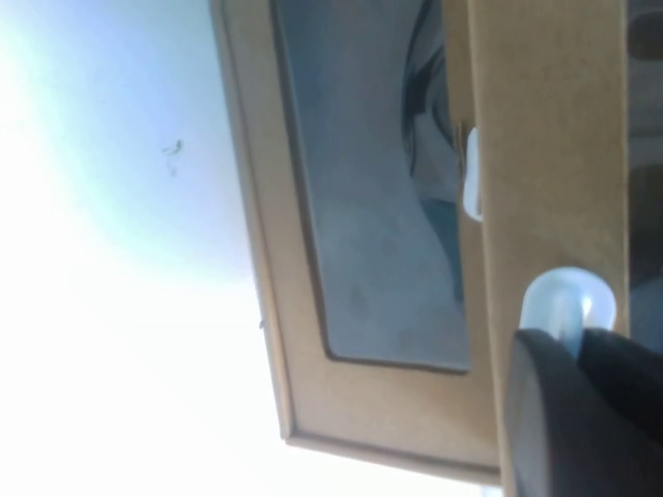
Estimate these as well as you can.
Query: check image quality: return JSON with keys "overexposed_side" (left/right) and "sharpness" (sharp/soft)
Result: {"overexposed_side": "left", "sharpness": "soft"}
Query: Tell me if the small white knob near (568,298) is farther away than the surface at (48,67).
Result: No
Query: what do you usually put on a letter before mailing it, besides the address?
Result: A postage stamp
Query: Work out how much farther the surface at (362,62) lies from the camera than the surface at (42,287) does.
Result: About 0.06 metres.
Query: Need depth of the surface at (338,255) from the camera.
Result: It's about 0.30 metres away.
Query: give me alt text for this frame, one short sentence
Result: Dark gripper fingers at a pale round knob on a tan frame with grey panels.
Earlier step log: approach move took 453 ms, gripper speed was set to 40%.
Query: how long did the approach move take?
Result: 453 ms
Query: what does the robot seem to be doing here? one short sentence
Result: It seems to be gripping a knob to open or close a panelled door.
